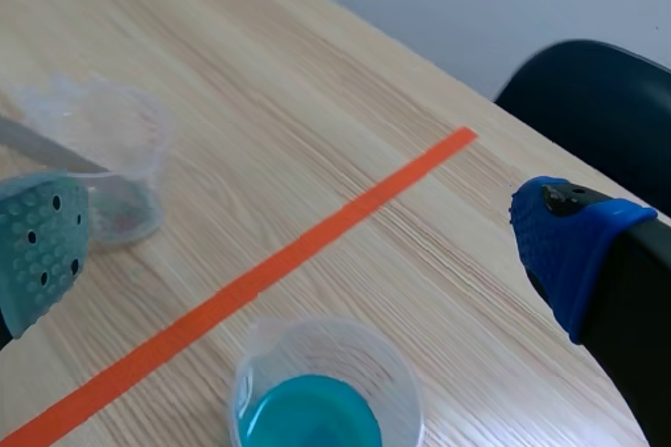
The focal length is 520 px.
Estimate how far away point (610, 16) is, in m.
1.096
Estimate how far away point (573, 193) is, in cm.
9.5
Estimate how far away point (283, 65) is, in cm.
56.0
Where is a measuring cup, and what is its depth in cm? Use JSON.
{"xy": [111, 123], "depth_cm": 38.5}
